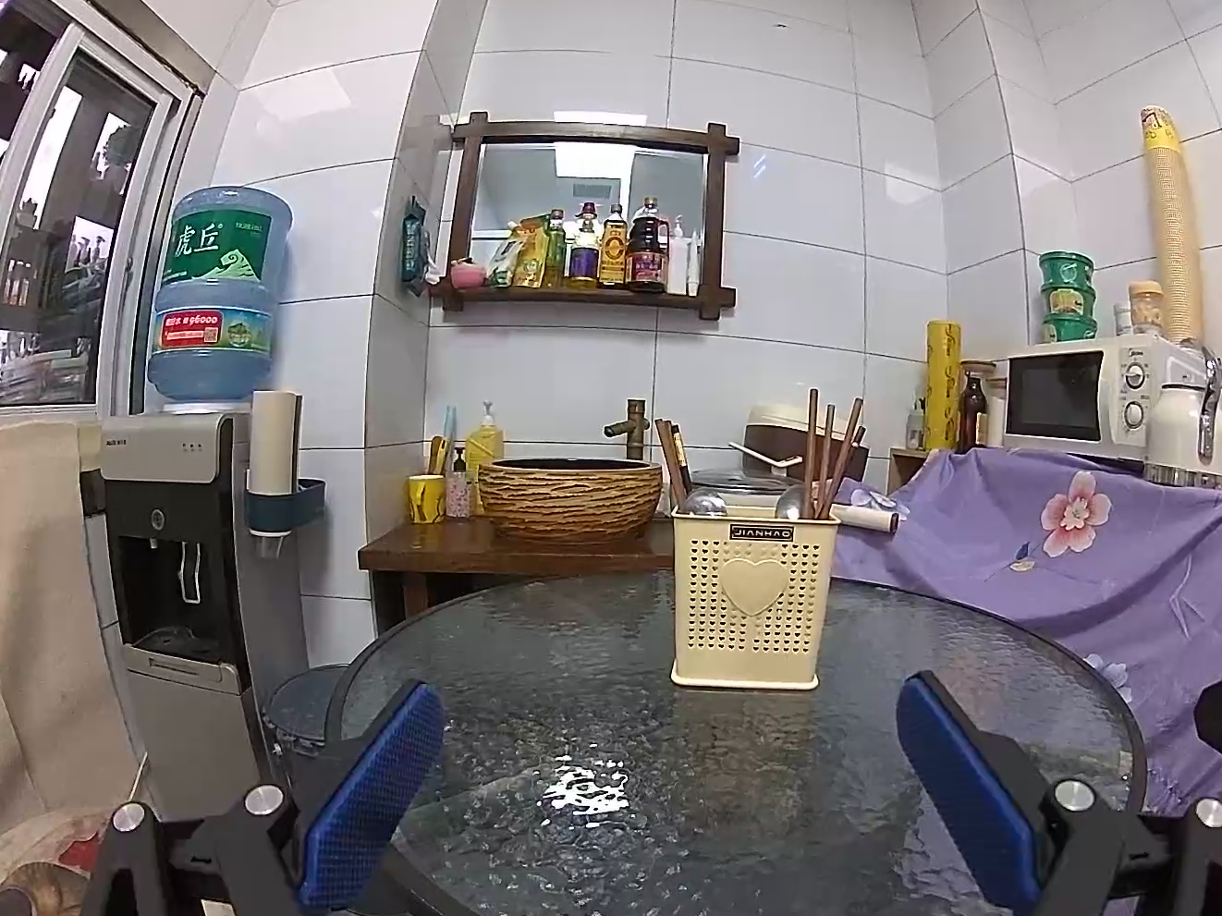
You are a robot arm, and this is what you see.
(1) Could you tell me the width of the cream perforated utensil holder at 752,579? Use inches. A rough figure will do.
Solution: Something like 5 inches.
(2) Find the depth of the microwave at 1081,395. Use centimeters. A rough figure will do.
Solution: I'd say 93 centimeters.
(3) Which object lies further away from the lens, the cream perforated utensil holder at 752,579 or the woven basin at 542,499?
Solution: The farther one is the woven basin.
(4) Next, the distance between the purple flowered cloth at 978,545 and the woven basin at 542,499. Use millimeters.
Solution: Best guess: 849 millimeters.
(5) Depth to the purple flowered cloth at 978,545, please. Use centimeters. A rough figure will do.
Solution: It's roughly 101 centimeters from the lens.
